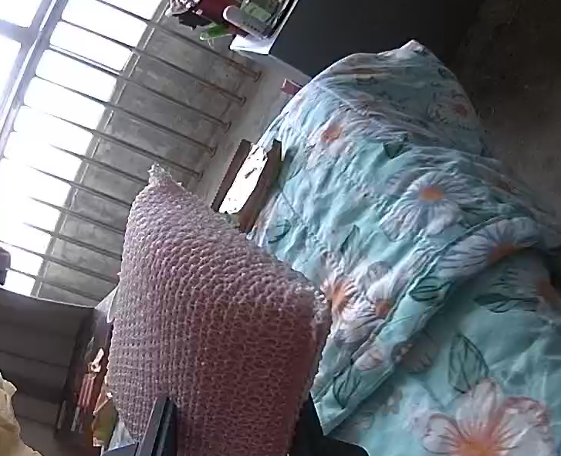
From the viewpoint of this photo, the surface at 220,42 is 2238mm away.
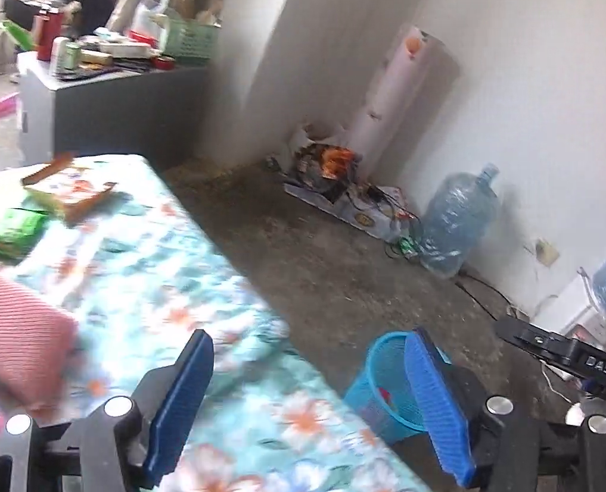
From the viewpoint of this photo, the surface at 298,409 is 298mm away.
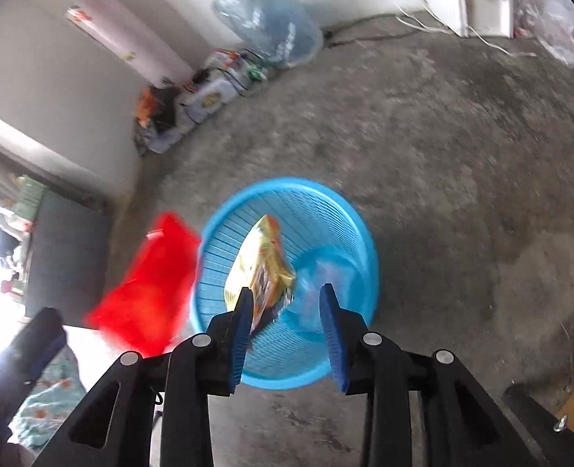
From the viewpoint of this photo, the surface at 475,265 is 342mm away.
